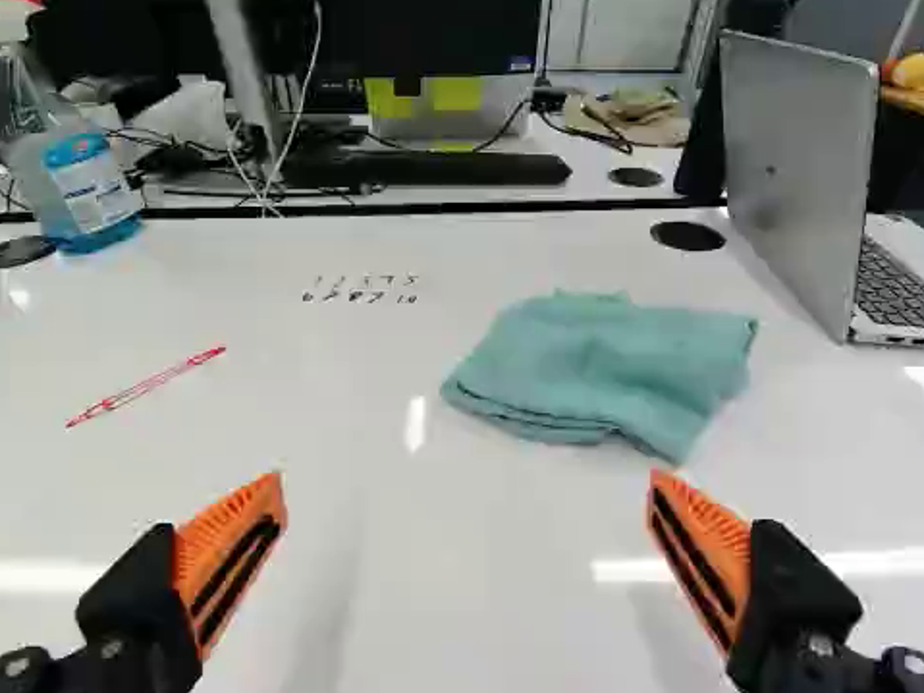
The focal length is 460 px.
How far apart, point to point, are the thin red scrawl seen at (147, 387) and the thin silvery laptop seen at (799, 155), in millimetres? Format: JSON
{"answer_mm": 566}
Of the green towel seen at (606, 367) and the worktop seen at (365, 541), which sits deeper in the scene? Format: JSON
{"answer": "green towel"}
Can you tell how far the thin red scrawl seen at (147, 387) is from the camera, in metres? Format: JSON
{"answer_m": 0.35}
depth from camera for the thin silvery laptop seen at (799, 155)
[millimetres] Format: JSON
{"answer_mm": 387}
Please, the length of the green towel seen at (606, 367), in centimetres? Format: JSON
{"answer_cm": 20}
